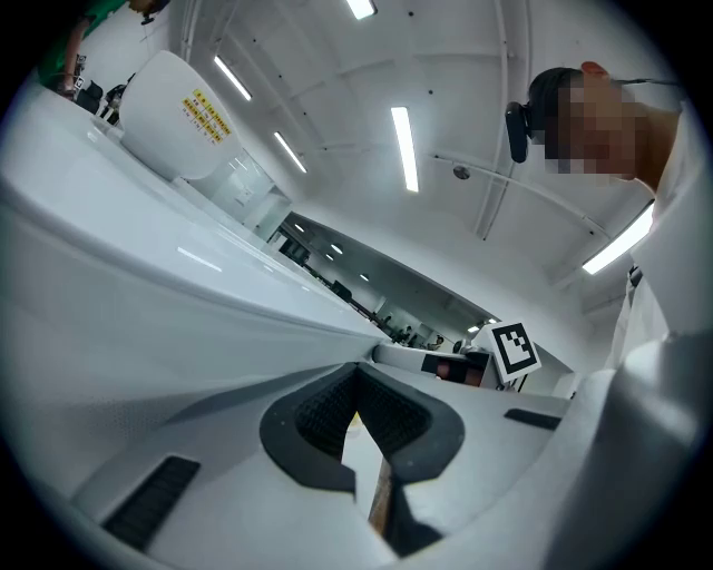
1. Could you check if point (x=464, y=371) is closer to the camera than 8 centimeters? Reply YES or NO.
NO
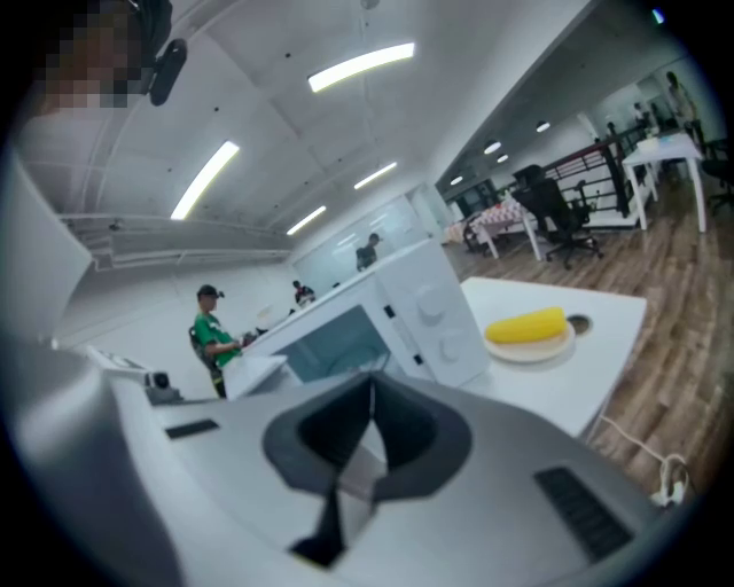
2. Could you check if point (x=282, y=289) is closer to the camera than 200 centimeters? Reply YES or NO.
NO
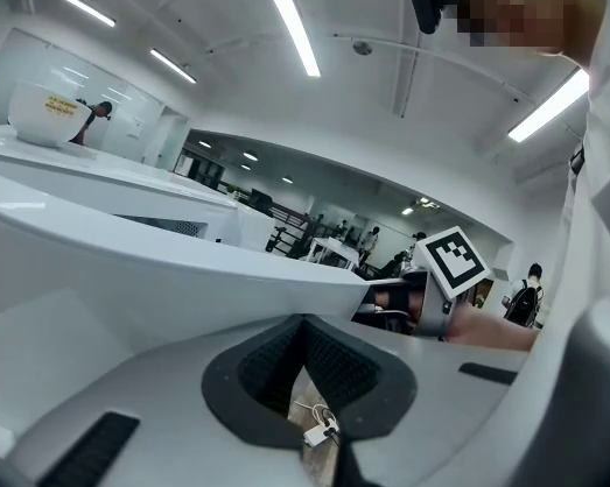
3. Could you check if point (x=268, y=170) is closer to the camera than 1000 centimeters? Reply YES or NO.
YES
